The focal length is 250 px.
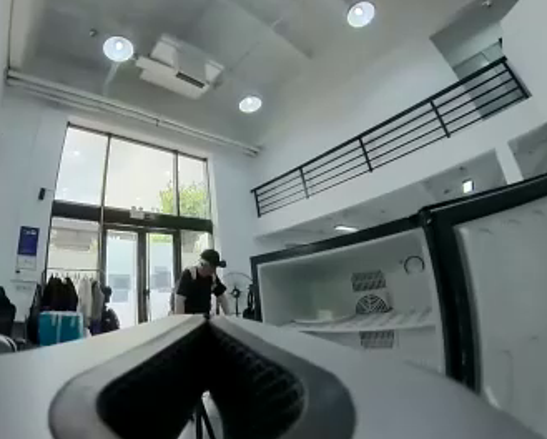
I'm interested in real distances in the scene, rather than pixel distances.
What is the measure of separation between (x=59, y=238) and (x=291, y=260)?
13.352 ft

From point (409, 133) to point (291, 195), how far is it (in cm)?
253.2

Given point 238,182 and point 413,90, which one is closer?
point 413,90

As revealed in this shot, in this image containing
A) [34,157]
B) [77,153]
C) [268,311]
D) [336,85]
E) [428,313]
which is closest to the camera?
[428,313]

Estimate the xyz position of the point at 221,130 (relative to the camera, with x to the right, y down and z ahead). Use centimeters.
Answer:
(-114.0, -206.1, 546.6)

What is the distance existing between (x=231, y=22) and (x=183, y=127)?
222.9 centimetres

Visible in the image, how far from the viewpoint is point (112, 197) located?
12.345 ft

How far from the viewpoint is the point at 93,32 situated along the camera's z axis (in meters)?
2.783

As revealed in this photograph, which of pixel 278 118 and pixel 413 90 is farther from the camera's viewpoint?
pixel 278 118

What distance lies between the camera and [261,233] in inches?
225.34

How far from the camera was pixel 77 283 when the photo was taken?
3.000 metres

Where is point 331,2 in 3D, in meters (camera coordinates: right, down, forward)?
(1.249, -3.752, 3.599)

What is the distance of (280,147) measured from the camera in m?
5.583

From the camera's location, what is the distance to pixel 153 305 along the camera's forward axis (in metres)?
4.031

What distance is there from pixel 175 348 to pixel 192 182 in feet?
17.765

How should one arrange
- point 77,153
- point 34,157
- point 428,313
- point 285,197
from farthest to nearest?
point 285,197 > point 77,153 > point 34,157 > point 428,313

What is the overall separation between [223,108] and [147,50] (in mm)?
2255

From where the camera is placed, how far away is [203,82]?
12.447 ft

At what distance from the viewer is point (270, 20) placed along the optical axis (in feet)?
12.234

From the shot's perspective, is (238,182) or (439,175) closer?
(439,175)

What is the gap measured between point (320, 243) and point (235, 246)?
481.3 centimetres

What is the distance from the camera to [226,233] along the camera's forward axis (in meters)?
5.161

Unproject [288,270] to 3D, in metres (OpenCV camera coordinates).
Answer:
(0.040, 0.131, 0.659)
